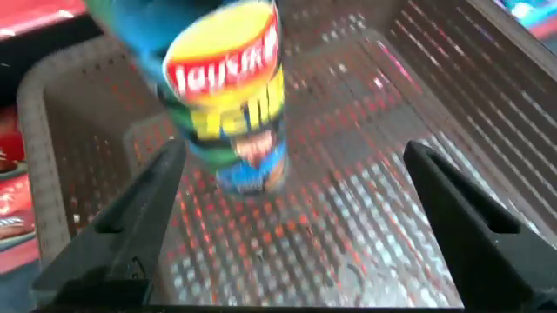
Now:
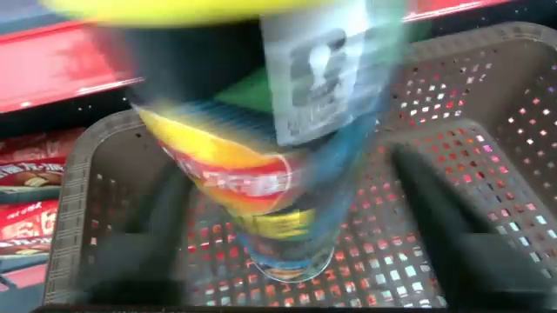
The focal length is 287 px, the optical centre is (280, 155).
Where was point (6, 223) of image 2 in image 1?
out of view
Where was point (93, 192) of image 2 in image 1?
[55, 127]
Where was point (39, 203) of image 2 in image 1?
out of view
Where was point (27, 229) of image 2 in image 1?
out of view
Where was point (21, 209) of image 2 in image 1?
out of view
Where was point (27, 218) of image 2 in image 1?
out of view
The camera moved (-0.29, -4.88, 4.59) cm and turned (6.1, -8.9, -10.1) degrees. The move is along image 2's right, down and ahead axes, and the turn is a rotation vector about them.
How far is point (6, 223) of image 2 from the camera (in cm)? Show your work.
Match in image 1: out of view, so can't triangulate
Depth ≈ 43.6 cm
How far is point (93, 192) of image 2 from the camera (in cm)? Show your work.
Match in image 1: (55, 127)
Lens distortion: small
Without the rotation = (55, 127) rotated by (-6.1, 8.9, 10.1) degrees = (126, 128)
Parallax in y = 128 - 192 = -64 px
Pixels from centre = 128 - 155 = -27 px
Depth = (focal length × move down - pixels from centre × move ahead) / parallax = (287 × (-4.88) - (-27) × 4.59) / (-64) = (-1400.56 - (-123.93)) / (-64) = -1276.63 / (-64) = 19.9 cm
